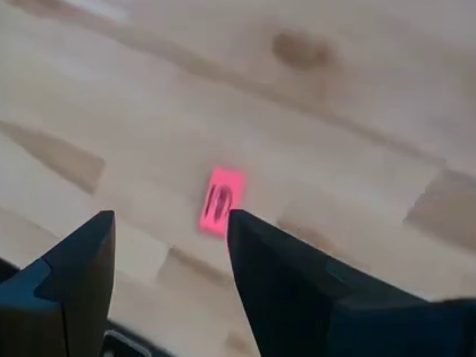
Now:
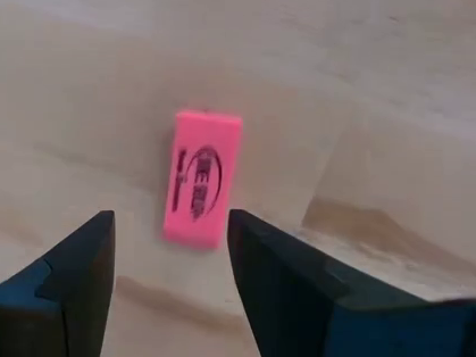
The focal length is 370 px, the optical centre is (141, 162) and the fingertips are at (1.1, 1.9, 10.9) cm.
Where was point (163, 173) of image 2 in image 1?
[202, 196]
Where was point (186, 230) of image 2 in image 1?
[211, 227]
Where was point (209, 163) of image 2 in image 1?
[226, 193]
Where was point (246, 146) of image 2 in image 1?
[245, 188]
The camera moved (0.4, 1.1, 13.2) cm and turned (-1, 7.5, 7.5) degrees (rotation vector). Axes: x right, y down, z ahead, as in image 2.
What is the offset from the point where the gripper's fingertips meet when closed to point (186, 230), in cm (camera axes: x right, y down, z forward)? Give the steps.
Match in image 1: (211, 227)
Lens distortion: small
With the camera's turn undone = (211, 227) rotated by (1, -7.5, -7.5) degrees = (169, 213)
Parallax in x = 169 − 186 = -17 px
Pixels from centre = 169 − 141 = 28 px
Depth = (focal length × move right − pixels from centre × move ahead) ÷ parallax = (370 × 0.4 − 28 × 13.2) ÷ (-17) = (148 − 369.6) ÷ (-17) = -221.6 ÷ (-17) = 13.0 cm
Right of the camera = (x − centre x) × depth ÷ focal length = (186 − 141) × 13.0 ÷ 370 = 1.6 cm
Down from the camera = (y − centre y) × depth ÷ focal length = (230 − 162) × 13.0 ÷ 370 = 2.4 cm
From the fingertips = (right, down, depth) − fingertips = (1.6, 2.4, 13.0) − (1.1, 1.9, 10.9) = (0.5, 0.5, 2.1) cm
Between the fingers? no
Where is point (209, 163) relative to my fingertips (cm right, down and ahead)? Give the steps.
Match in image 1: (226, 193)
Lens distortion: small
With the camera's turn undone = (226, 193) rotated by (1, -7.5, -7.5) degrees = (179, 178)
Parallax in x = 179 − 209 = -30 px
Pixels from centre = 179 − 141 = 38 px
Depth = (focal length × move right − pixels from centre × move ahead) ÷ parallax = (370 × 0.4 − 38 × 13.2) ÷ (-30) = (148 − 501.6) ÷ (-30) = -353.6 ÷ (-30) = 11.8 cm
Right of the camera = (x − centre x) × depth ÷ focal length = (209 − 141) × 11.8 ÷ 370 = 2.2 cm
Down from the camera = (y − centre y) × depth ÷ focal length = (163 − 162) × 11.8 ÷ 370 = 0.0 cm
From the fingertips = (right, down, depth) − fingertips = (2.2, 0.0, 11.8) − (1.1, 1.9, 10.9) = (1.1, -1.9, 0.9) cm
Between the fingers? maybe
